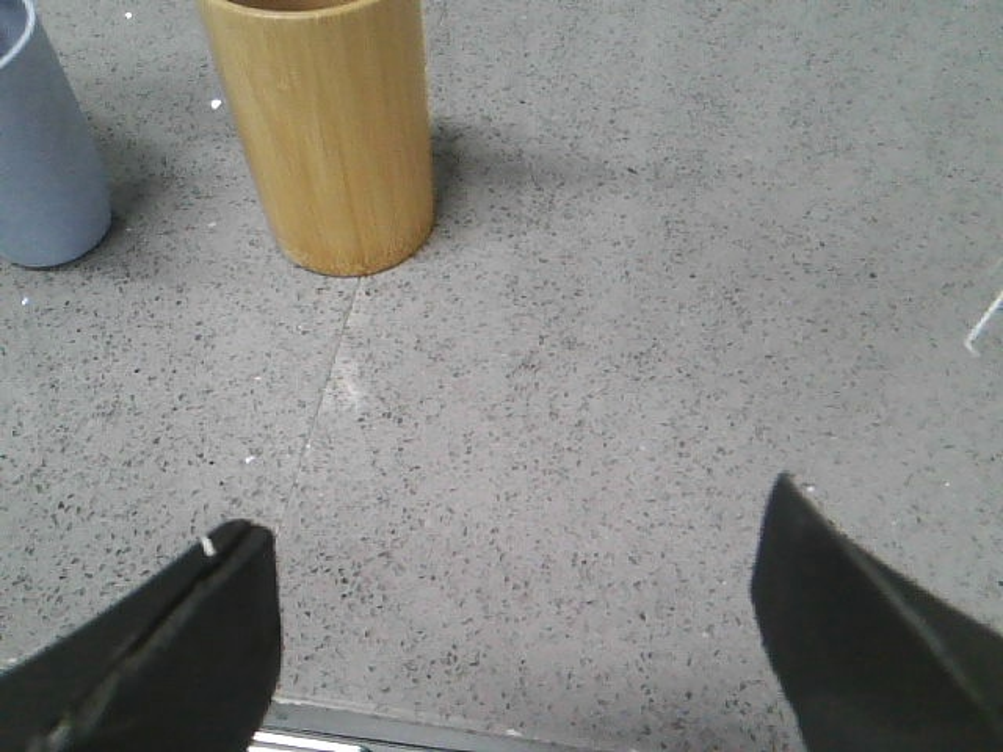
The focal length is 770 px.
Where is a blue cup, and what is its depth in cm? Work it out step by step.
Position in the image: (44, 159)
Edges: (55, 52), (55, 265)
Size in pixels = 265 − 52 = 213 px
Physical size ≈ 9.6 cm
Depth = focal length × physical size / size in pixels = 770 × 9.6 / 213 = 34.7 cm
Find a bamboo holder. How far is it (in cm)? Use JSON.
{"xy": [328, 126], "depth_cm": 29.0}
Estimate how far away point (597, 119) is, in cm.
42.5
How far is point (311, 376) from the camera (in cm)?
33.0
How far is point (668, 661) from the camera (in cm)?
26.4
